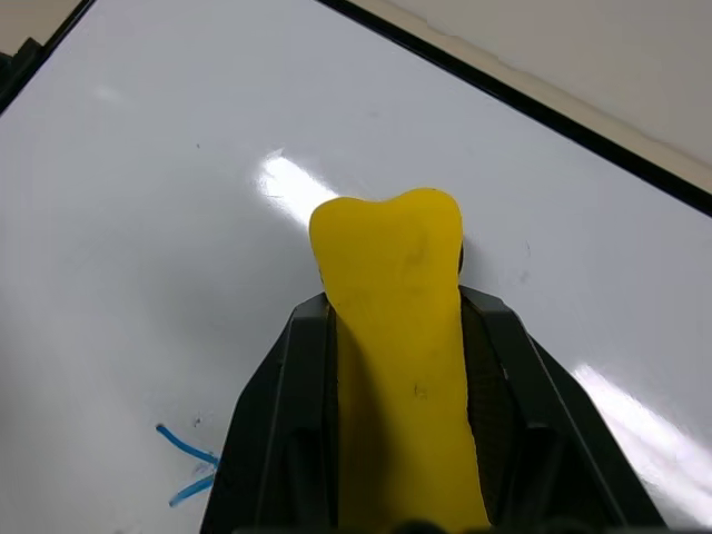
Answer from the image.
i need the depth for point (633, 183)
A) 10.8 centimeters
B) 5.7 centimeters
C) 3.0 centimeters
A

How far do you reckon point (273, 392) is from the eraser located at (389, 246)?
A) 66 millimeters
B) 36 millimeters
B

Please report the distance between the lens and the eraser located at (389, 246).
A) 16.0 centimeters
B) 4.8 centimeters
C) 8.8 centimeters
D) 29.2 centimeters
C

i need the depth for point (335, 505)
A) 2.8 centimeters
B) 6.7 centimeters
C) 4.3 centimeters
B

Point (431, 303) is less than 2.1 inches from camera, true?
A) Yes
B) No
B

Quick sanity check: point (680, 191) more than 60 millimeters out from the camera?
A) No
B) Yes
B

